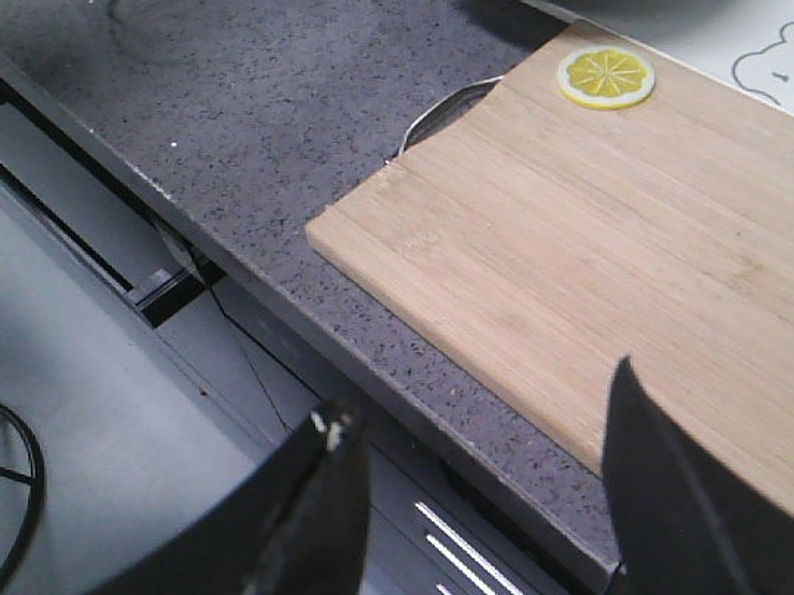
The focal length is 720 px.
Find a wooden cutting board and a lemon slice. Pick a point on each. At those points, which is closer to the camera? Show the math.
Wooden cutting board: at (696, 234), depth ≈ 36.4 cm
Lemon slice: at (607, 77), depth ≈ 43.7 cm
Compare the depths: 36.4 < 43.7
Closer to the camera: wooden cutting board
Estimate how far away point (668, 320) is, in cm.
33.3
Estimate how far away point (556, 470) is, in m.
0.307
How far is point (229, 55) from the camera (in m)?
0.492
